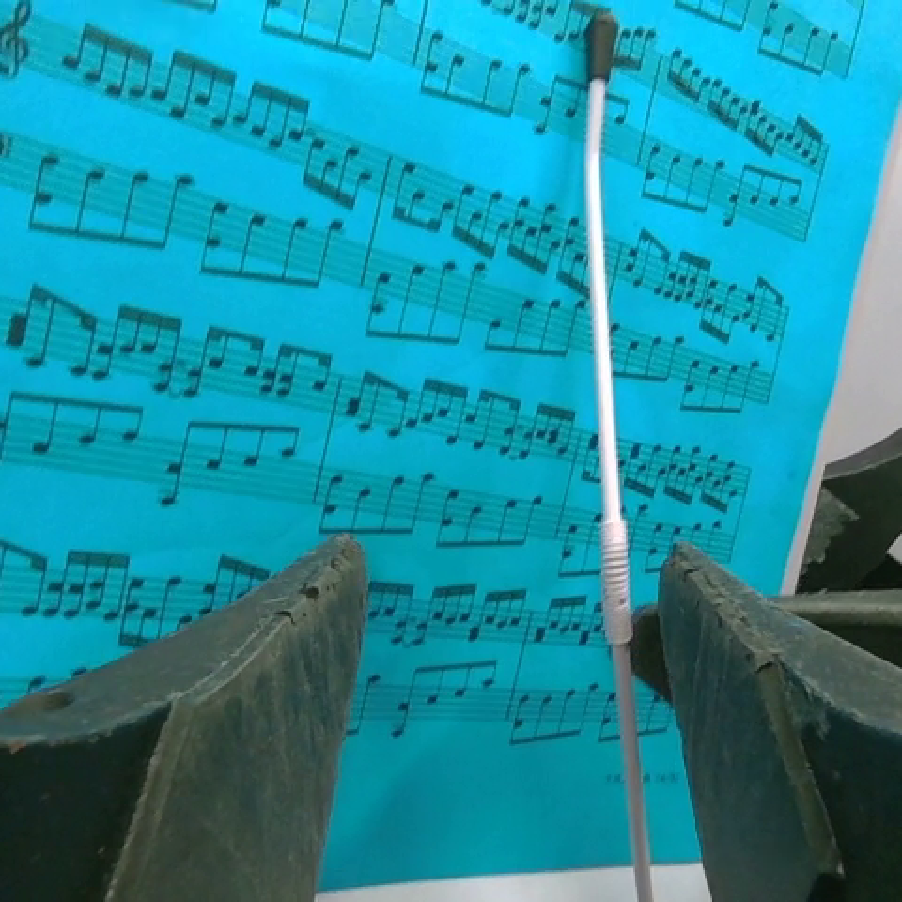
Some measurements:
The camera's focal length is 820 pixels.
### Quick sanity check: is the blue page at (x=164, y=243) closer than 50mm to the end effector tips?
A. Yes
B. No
B.

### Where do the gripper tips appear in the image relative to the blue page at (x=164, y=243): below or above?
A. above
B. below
B.

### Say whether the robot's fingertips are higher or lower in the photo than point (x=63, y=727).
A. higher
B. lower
A.

